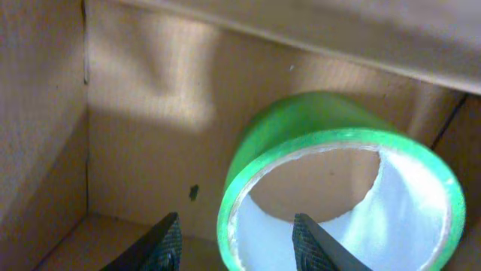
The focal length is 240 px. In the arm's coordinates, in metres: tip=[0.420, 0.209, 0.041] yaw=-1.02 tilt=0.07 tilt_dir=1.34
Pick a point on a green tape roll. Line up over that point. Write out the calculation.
Green tape roll: at (339, 135)
Where the gripper would land: (237, 224)
Gap right in the image: about 0.033 m
Gap up in the image: about 0.038 m
Image right, in the arm's axes = (cos(yaw), sin(yaw)) = (cos(-1.02), sin(-1.02)) = (0.523, -0.852)
Image up, in the arm's axes = (-sin(yaw), cos(yaw)) = (0.852, 0.523)
Move = gap right * image right + gap up * image up = 0.033 * (0.523, -0.852) + 0.038 * (0.852, 0.523) = (0.050, -0.008) m
Goal = tip + move = (0.420, 0.209) + (0.050, -0.008) = (0.470, 0.201) m
Distance to move = sqrt(0.050^2 + (-0.008)^2) = 0.051 m
Lined up before the move (within 0.02 m)? 0.051 >= 0.02, so no
